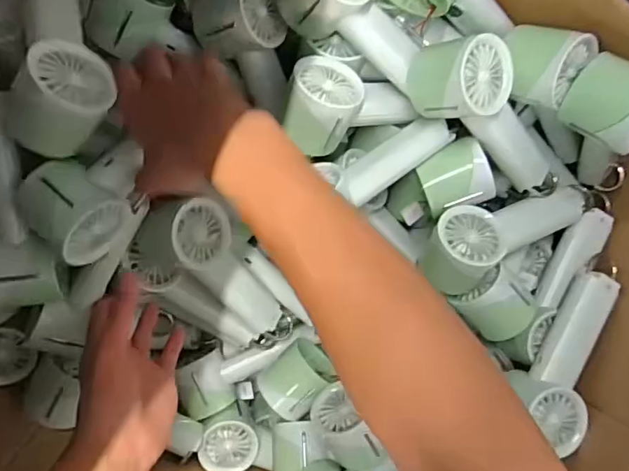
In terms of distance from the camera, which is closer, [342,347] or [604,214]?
[342,347]

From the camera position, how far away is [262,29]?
0.463 metres

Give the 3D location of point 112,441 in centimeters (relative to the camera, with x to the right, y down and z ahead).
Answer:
(-13.4, 13.7, 34.7)

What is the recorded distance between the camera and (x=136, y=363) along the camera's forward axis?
1.314 ft

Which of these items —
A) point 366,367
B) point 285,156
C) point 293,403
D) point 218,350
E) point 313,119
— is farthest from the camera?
point 218,350

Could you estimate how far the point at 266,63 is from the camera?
19.14 inches

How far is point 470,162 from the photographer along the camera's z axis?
48.4cm

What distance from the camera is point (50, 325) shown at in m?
0.461

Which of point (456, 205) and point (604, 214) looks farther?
point (604, 214)

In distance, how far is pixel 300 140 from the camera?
0.457 meters

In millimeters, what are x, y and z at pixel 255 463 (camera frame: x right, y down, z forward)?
(-63, 246, 572)

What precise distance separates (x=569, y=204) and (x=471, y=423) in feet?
1.213

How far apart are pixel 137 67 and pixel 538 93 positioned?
33.0 cm

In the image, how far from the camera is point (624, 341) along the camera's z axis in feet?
1.633

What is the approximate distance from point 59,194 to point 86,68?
95mm

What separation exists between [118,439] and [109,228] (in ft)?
0.524

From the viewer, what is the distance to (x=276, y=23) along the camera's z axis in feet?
1.561

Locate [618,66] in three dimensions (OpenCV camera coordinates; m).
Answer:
(0.243, -0.136, 0.440)

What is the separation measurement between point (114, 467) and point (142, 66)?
0.957ft

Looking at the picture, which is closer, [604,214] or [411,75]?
[411,75]

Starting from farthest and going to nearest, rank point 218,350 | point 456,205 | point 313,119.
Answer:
1. point 218,350
2. point 456,205
3. point 313,119

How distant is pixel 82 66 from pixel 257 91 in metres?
0.156

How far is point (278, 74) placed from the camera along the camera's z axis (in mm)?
495
